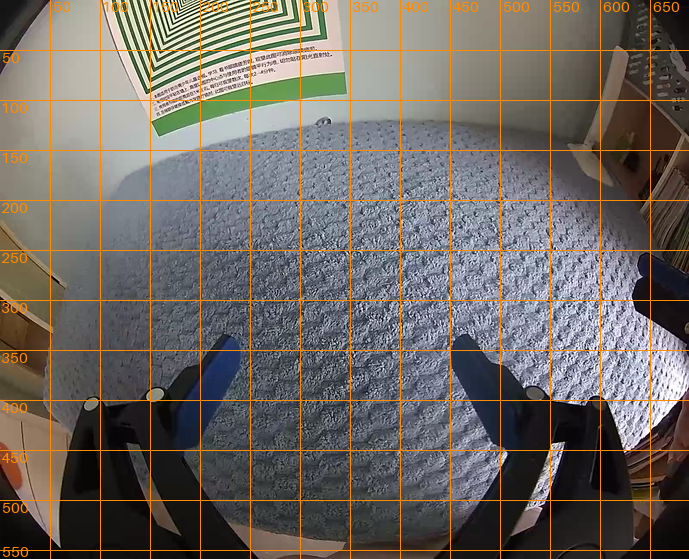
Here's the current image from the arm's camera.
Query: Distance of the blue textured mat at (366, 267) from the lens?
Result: 32.0 cm
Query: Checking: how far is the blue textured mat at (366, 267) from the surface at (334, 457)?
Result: 21.8 cm
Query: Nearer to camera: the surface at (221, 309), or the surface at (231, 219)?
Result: the surface at (221, 309)
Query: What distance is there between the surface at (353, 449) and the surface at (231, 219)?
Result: 35.9 cm
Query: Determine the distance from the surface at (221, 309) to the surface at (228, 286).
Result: 3.2 cm
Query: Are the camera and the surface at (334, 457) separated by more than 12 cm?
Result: yes
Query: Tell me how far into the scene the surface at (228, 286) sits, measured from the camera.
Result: 32.2 cm
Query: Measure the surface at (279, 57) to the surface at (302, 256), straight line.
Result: 40.8 cm
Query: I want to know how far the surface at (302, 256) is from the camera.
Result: 33.7 cm
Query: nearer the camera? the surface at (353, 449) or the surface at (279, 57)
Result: the surface at (353, 449)
